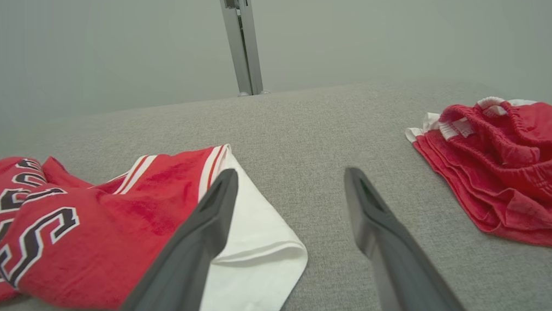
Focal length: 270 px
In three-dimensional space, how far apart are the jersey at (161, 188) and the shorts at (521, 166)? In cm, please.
Looks like 29.3cm.
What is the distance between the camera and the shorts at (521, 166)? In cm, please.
Around 19.3cm.
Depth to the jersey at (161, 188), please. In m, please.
The camera is 0.246m from the jersey at (161, 188).
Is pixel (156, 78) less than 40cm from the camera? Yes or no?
No.
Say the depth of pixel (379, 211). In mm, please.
I'd estimate 83mm.
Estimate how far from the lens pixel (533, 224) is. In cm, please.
18.1cm.
